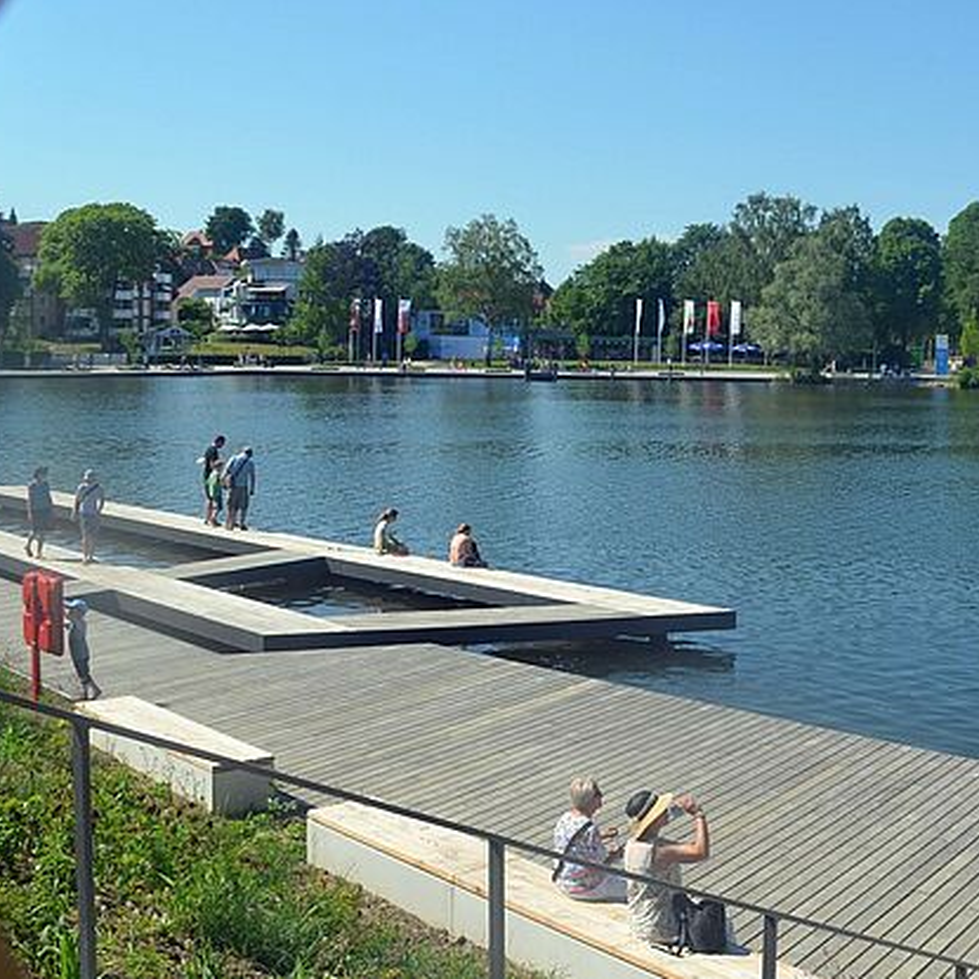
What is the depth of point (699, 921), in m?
6.738
